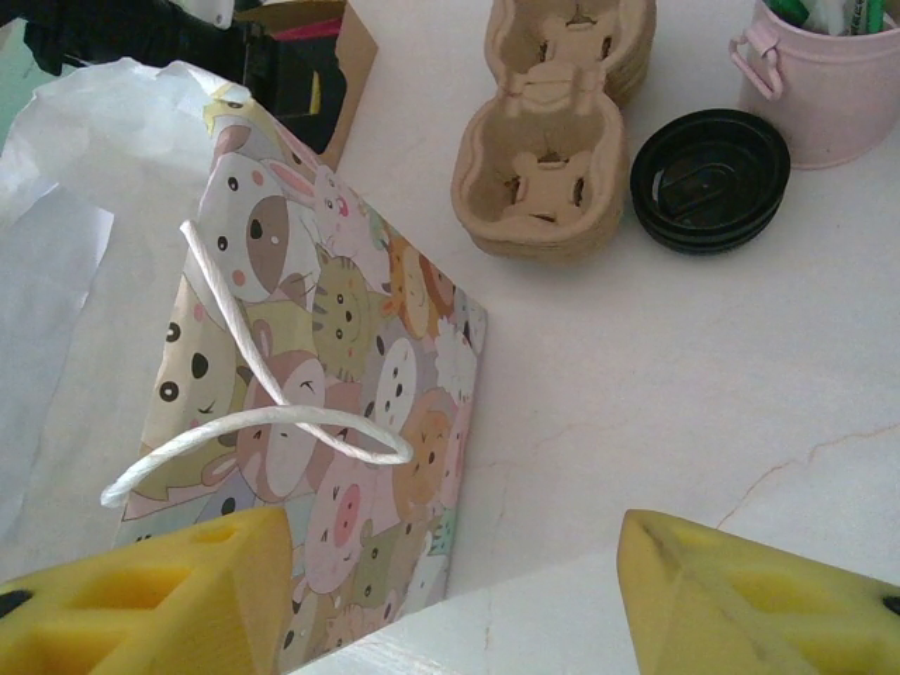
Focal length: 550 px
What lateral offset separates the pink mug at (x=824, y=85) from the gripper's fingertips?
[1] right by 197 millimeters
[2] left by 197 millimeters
1
